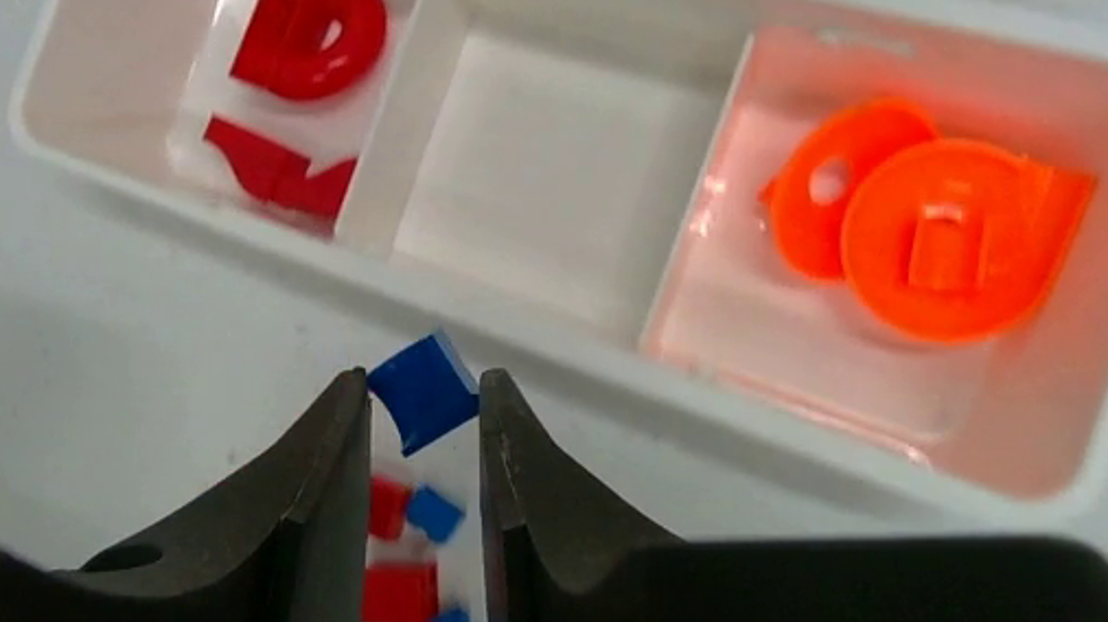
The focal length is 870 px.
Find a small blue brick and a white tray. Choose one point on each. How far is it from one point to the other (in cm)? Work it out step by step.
Small blue brick: pixel (432, 511), depth ≈ 25.5 cm
White tray: pixel (576, 112), depth ≈ 25.5 cm
Gap across the image ≈ 12.5 cm
Depth gap = 25.5 − 25.5 = 0.0 cm
Total distance = √(gap across the image² + depth gap²) = √(12.5² + 0.0²) = 12.5 cm
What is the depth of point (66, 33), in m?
0.255
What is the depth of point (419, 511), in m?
0.256
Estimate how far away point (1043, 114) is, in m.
0.190
